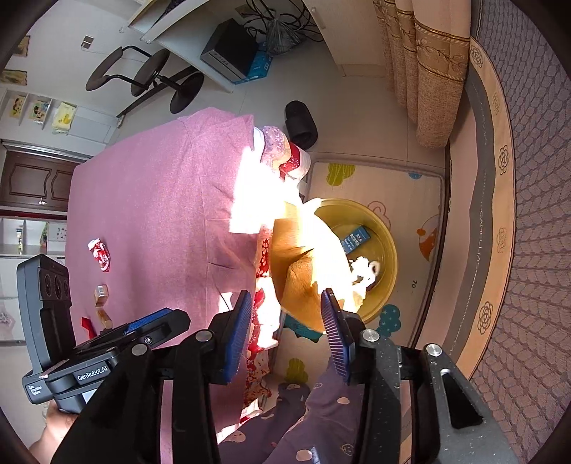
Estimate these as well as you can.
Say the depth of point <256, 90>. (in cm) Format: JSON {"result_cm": 92.6}
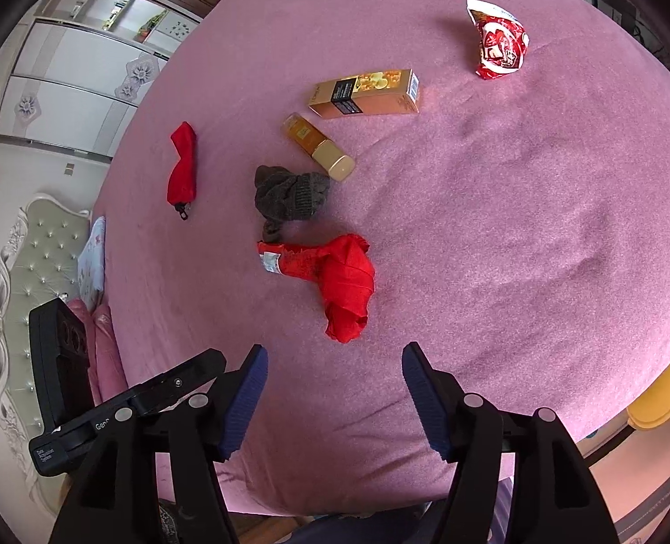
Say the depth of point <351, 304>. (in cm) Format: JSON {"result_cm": 22.6}
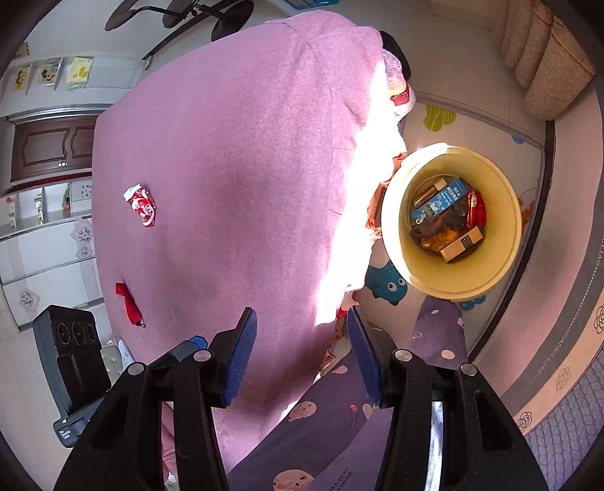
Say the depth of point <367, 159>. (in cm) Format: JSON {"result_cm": 29.1}
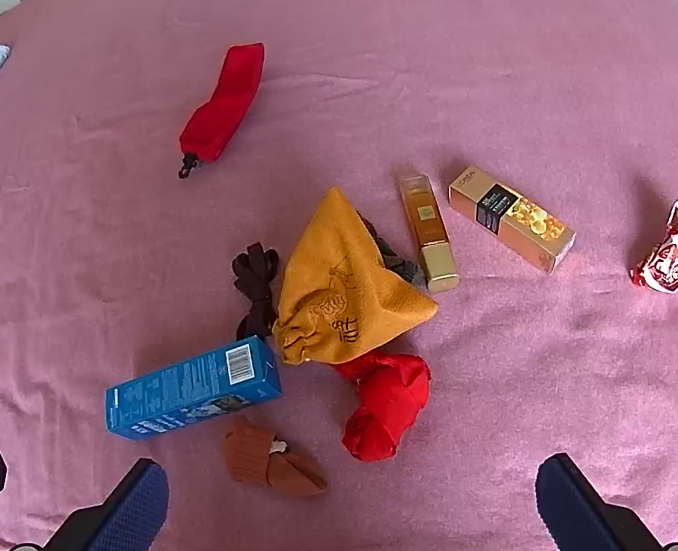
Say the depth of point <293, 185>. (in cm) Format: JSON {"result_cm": 51.7}
